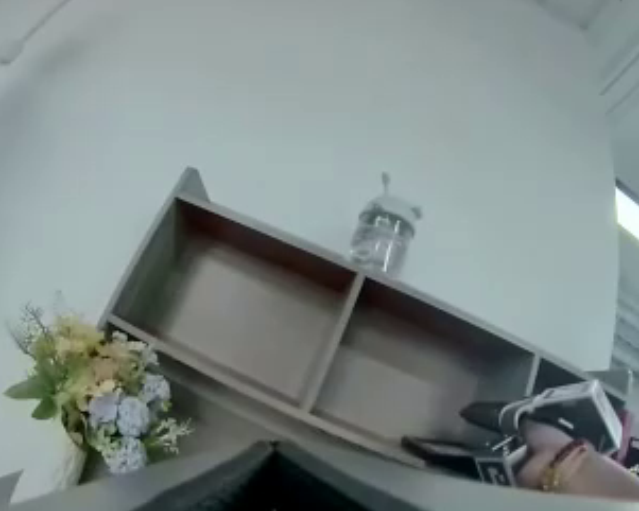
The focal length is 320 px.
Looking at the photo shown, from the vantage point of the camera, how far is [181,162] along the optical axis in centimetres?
63.2

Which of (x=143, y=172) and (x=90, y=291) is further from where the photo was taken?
(x=143, y=172)

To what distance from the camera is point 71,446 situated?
0.858 feet

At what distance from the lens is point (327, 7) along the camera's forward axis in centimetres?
88.4

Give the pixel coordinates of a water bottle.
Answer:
(381, 232)

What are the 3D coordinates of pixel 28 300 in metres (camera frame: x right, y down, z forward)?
(-0.587, 0.080, 0.488)

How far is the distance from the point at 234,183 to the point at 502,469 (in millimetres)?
619

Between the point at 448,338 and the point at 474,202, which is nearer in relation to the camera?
the point at 448,338

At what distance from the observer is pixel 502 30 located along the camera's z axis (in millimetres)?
980

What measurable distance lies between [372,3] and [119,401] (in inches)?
48.84

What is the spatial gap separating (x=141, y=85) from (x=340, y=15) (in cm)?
61.7

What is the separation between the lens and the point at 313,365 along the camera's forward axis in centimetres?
52.6

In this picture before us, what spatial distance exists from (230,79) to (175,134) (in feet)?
0.685

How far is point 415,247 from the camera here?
63.3 centimetres

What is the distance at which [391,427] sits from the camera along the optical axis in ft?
1.668

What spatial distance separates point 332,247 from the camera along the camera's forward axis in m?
0.609

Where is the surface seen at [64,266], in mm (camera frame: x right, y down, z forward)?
(-509, 12, 523)

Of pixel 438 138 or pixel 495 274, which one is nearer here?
pixel 495 274
